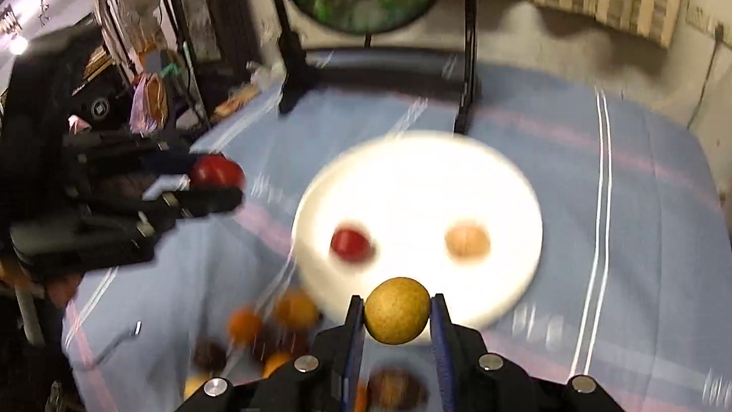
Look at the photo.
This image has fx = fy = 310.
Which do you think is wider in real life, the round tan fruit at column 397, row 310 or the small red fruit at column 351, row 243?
the small red fruit
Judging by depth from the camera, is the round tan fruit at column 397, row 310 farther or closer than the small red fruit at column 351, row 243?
closer
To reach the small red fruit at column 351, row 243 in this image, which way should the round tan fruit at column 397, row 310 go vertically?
up
